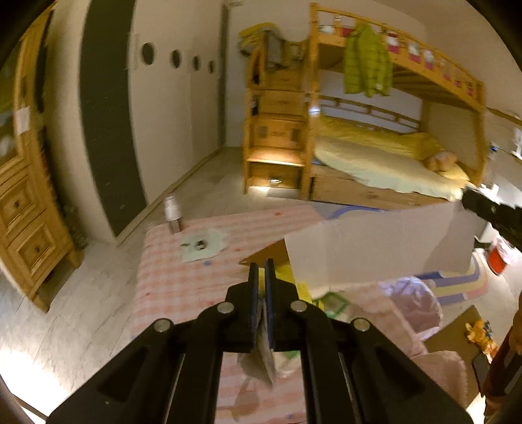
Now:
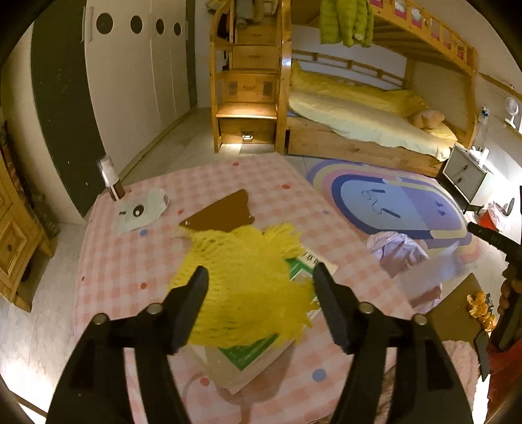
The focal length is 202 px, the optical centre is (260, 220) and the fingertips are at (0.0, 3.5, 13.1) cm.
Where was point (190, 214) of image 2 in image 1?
[249, 253]
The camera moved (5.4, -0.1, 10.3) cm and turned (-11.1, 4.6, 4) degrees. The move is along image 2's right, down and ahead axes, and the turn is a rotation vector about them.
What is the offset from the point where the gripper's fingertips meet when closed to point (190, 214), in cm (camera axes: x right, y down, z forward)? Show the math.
Match in image 1: (249, 253)
Lens distortion: too large to triangulate
Depth by eye ≈ 31.3 cm
Right of the camera ≈ -11.4 cm
Down from the camera ≈ -1.0 cm
From the fingertips = (right, down, depth) − fingertips = (-11.4, -1.0, 31.3) − (0.0, 3.5, 13.1) = (-11.4, -4.5, 18.2) cm
Would closing now pinch that exact spot? no
